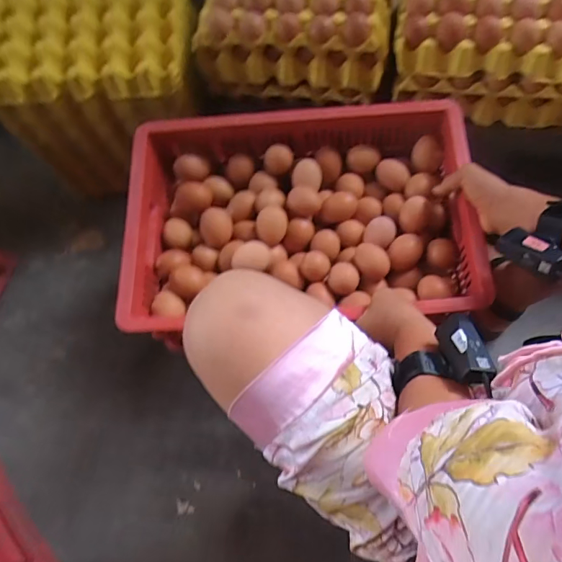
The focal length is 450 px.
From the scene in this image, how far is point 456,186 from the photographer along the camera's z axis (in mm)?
572

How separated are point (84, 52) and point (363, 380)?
67.7 cm

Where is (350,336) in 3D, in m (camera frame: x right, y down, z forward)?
(0.067, 0.052, 0.412)

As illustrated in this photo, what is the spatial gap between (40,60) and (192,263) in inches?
15.65

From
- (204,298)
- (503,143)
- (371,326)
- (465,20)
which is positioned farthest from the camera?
(503,143)

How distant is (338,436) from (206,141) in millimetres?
517

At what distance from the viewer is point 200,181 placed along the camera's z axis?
2.399 ft

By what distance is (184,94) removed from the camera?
2.479ft

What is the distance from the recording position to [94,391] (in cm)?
84.2

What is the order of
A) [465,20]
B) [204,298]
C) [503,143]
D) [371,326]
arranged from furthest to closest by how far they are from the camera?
[503,143], [465,20], [371,326], [204,298]

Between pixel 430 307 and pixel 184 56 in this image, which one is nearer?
pixel 430 307

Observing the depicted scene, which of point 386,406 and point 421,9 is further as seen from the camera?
point 421,9

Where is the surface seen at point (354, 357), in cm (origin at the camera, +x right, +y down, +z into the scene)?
(6.7, 6.8, 39.1)

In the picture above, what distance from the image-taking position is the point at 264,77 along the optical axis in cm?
76.3

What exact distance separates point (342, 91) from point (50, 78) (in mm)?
451

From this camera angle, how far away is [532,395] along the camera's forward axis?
0.754 feet

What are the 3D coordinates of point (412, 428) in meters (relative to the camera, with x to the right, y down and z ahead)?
(0.073, 0.081, 0.236)

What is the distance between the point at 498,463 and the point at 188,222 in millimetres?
630

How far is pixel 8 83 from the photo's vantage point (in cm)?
74.0

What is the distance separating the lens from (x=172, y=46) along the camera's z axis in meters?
0.735

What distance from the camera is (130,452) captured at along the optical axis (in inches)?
31.21

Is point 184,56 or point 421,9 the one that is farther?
point 184,56

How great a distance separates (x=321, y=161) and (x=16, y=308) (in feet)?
2.140
